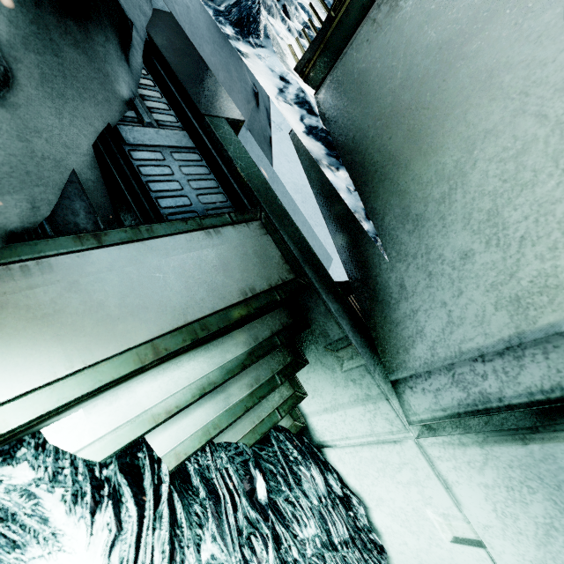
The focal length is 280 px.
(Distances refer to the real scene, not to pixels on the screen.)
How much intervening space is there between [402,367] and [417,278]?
0.38 m

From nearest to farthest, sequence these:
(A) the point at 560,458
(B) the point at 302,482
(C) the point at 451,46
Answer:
(A) the point at 560,458
(C) the point at 451,46
(B) the point at 302,482

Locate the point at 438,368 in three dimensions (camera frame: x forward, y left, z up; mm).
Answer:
(1070, -594, -329)

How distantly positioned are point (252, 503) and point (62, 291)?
3.13 feet

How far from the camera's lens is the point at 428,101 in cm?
112

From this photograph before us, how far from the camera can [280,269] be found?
1.21 metres

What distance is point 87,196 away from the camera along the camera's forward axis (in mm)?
906

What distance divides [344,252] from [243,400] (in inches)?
33.7

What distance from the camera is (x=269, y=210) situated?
1366mm

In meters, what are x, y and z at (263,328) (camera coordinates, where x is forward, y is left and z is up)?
(1.20, 0.08, -0.20)

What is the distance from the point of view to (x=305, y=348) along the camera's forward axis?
1.43 meters

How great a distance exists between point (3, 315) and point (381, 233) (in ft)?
4.26

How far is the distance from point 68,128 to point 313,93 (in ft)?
4.32

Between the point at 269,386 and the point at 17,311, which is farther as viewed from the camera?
the point at 269,386

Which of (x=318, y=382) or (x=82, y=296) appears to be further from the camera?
(x=318, y=382)

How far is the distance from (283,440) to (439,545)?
78 centimetres

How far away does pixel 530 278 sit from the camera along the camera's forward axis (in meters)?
0.86

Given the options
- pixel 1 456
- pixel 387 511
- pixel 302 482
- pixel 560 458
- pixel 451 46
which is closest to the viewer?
pixel 1 456

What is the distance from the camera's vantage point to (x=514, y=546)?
39.2 inches

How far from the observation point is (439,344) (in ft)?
3.51

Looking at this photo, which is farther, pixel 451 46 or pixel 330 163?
pixel 330 163

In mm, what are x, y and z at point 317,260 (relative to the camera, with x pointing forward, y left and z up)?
(1378, -174, 105)

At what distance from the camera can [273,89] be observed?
60.0 inches
